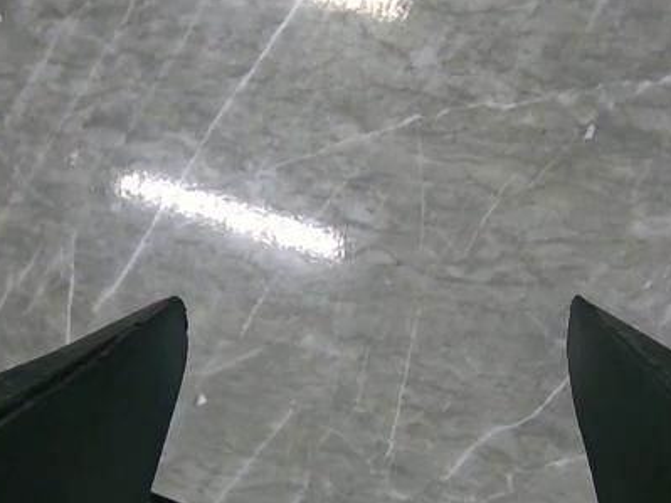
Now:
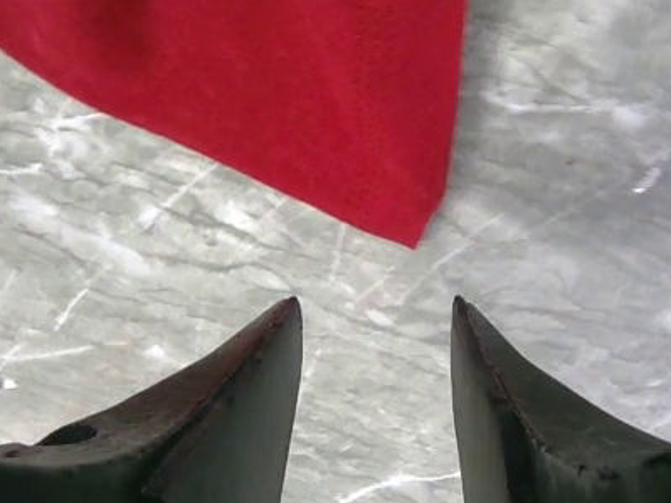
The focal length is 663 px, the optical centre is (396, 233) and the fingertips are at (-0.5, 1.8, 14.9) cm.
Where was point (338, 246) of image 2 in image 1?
[422, 220]
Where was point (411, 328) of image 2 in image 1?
[476, 276]
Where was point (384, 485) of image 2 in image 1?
[481, 442]
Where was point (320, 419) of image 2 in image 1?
[425, 379]
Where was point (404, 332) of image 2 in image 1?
[472, 280]
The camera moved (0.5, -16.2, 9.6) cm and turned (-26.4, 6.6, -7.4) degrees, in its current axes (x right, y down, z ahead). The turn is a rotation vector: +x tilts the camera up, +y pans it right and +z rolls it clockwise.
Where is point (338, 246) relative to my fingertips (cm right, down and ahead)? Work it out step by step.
Match in image 1: (422, 220)
Lens distortion: small
With the camera's turn undone = (422, 220) rotated by (26.4, -6.6, 7.4) degrees = (366, -113)
Disparity in y = -113 - 246 = -359 px
Pixels from centre = -113 - 233 = -346 px
Depth = (focal length · move down - pixels from centre · move ahead) / disparity = (663 · (-16.2) - (-346) · 9.6) / (-359) = (-10740.6 - (-3321.6)) / (-359) = -7419 / (-359) = 20.7 cm
Right of the camera = (x - centre x) · depth / focal length = (338 - 396) · 20.7 / 663 = -1.8 cm
Down from the camera = (y - centre y) · depth / focal length = (246 - 233) · 20.7 / 663 = 0.4 cm
From the fingertips = (right, down, depth) - fingertips = (-1.8, 0.4, 20.7) - (-0.5, 1.8, 14.9) = (-1.3, -1.4, 5.8) cm
Between the fingers? no
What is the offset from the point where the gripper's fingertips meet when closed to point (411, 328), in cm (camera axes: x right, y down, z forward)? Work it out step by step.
Match in image 1: (476, 276)
Lens distortion: small
With the camera's turn undone = (476, 276) rotated by (26.4, -6.6, 7.4) degrees = (416, -37)
Disparity in y = -37 - 328 = -365 px
Pixels from centre = -37 - 233 = -270 px
Depth = (focal length · move down - pixels from centre · move ahead) / disparity = (663 · (-16.2) - (-270) · 9.6) / (-365) = (-10740.6 - (-2592)) / (-365) = -8148.6 / (-365) = 22.3 cm
Right of the camera = (x - centre x) · depth / focal length = (411 - 396) · 22.3 / 663 = 0.5 cm
Down from the camera = (y - centre y) · depth / focal length = (328 - 233) · 22.3 / 663 = 3.2 cm
From the fingertips = (right, down, depth) - fingertips = (0.5, 3.2, 22.3) - (-0.5, 1.8, 14.9) = (1.0, 1.4, 7.4) cm
Between the fingers? no
